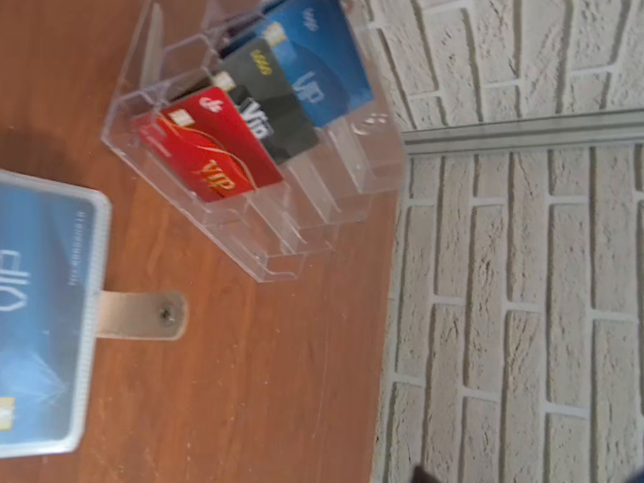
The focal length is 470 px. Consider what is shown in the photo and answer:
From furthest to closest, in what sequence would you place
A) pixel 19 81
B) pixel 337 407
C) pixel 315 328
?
pixel 337 407, pixel 315 328, pixel 19 81

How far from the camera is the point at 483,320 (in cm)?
81.2

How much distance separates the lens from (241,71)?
234 millimetres

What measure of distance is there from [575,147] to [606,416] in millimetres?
351

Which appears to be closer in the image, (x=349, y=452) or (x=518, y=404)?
(x=349, y=452)

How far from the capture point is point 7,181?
14.5cm

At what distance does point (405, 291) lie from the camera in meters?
0.852

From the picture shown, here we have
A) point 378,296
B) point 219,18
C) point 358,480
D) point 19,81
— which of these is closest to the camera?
point 19,81

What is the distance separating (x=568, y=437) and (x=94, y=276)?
2.351 feet

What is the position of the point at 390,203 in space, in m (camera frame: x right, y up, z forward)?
(0.093, 0.055, 0.795)

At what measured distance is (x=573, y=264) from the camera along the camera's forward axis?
0.802 metres

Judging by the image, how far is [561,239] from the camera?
0.816 meters

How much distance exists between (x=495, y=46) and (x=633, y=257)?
32.6cm

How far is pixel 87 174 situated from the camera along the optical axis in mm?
209

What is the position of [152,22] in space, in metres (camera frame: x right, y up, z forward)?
(-0.092, 0.114, 0.245)

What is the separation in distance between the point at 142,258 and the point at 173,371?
0.074m

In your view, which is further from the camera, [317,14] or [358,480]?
[358,480]

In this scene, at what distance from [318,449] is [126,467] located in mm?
320

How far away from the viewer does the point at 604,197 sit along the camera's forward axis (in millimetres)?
817

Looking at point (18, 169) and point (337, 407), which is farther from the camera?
point (337, 407)

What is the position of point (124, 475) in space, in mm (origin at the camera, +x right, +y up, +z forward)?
(-107, -121, 245)

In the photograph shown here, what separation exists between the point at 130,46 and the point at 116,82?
24mm

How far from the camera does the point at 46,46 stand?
0.183 metres
